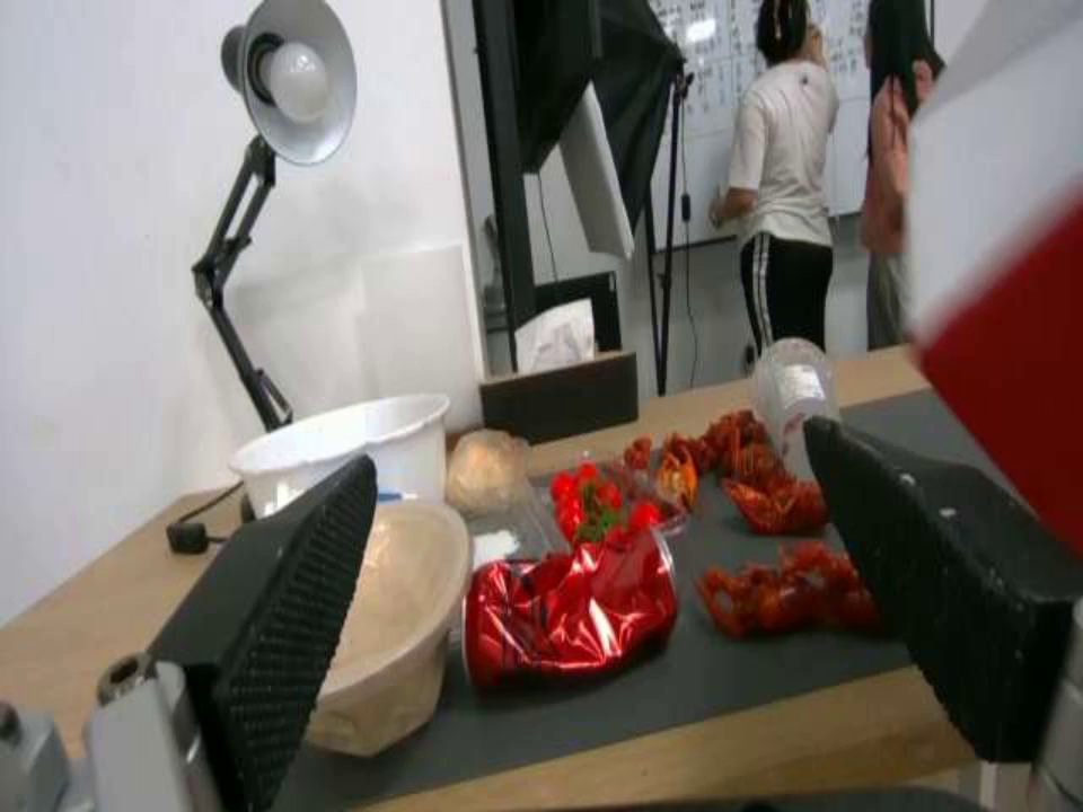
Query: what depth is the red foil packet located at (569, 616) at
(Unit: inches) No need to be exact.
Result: 13 inches
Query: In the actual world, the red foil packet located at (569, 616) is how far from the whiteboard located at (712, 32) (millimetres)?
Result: 2663 millimetres
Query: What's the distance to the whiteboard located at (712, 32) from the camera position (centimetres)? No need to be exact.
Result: 247 centimetres
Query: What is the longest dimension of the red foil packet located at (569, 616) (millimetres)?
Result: 125 millimetres
